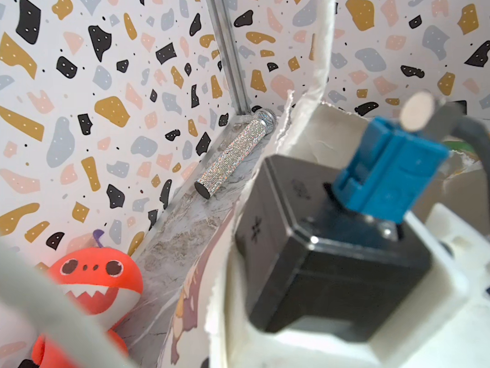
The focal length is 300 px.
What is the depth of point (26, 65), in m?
0.37
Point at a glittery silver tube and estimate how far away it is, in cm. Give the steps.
Location: (262, 125)
Opposite edges: (200, 194), (272, 112)
Span in pixels = sqrt((272 - 200)^2 + (194 - 112)^2) = 109 px
Real span ≈ 22.0 cm
Depth = focal length * real span / span in pixels = 300 * 22.0 / 109 = 60.6 cm
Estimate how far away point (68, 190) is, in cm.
43.2
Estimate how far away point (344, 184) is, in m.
0.07
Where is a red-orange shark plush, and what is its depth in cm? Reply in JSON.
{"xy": [99, 276], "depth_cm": 38.2}
